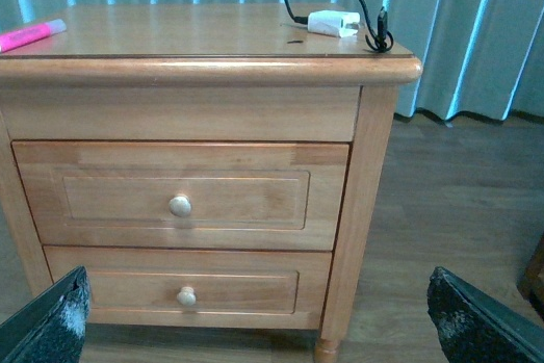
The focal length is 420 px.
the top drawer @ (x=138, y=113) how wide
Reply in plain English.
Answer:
The top drawer @ (x=138, y=113) has a width of 0.056 m.
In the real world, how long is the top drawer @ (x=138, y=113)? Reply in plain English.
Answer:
Physically, the top drawer @ (x=138, y=113) is about 0.367 m in length.
